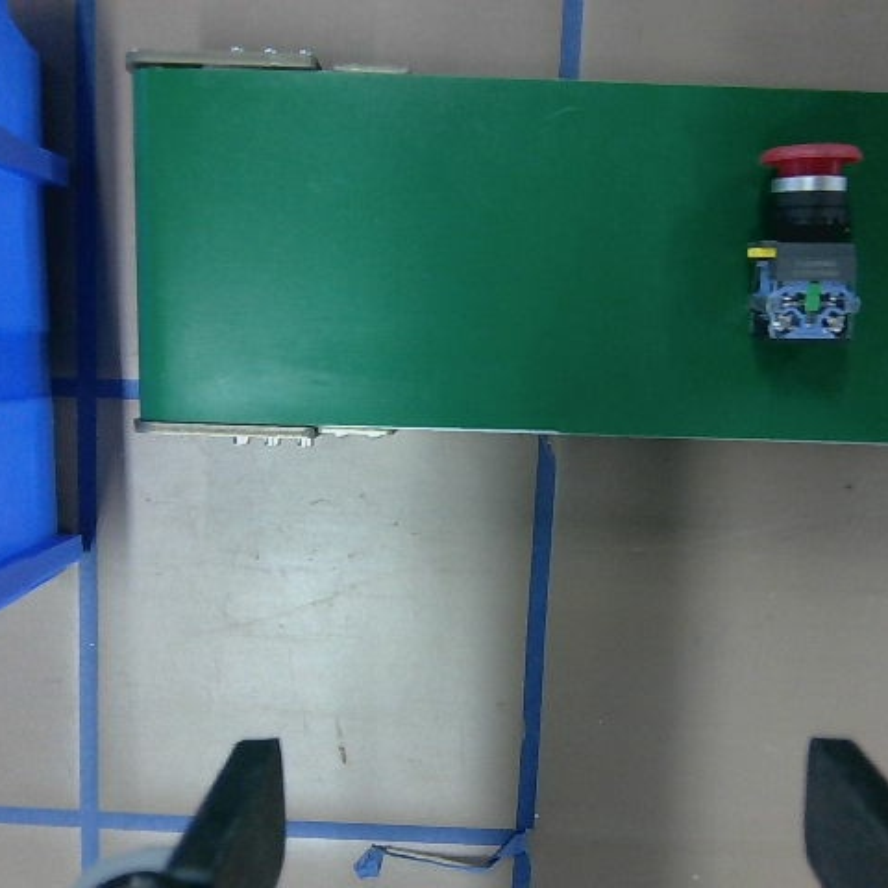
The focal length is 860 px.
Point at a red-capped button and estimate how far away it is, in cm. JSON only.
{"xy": [820, 158], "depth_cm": 34.9}
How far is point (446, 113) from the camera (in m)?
0.362
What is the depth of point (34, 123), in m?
0.412
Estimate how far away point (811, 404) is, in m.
0.376
